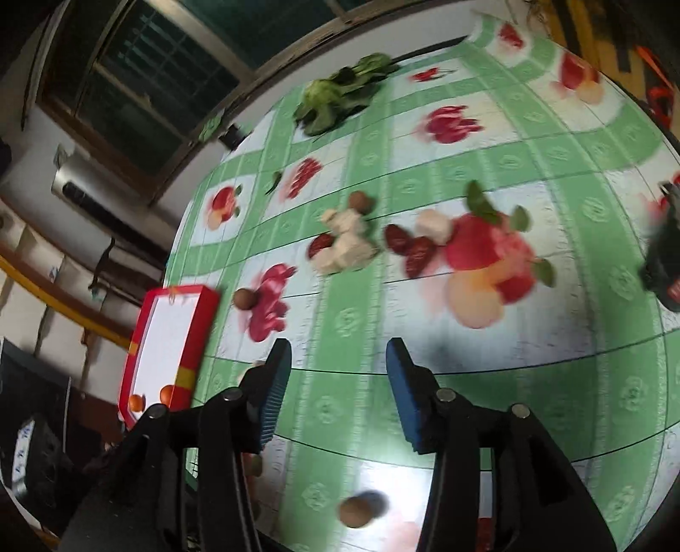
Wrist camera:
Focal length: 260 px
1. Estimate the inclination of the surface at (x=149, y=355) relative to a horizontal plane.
5°
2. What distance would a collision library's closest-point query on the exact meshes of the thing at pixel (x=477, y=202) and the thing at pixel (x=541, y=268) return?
1.6 inches
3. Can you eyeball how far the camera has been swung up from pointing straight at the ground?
45°
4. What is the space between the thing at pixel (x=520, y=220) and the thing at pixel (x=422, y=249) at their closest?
2.3 inches
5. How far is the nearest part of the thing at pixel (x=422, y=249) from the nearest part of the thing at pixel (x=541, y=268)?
2.8 inches
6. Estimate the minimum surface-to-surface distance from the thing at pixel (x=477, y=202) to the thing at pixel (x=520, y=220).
0.3 inches
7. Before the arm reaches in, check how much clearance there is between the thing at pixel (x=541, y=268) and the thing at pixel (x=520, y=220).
1.0 inches
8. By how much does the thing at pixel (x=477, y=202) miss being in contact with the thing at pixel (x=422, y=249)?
1.6 inches
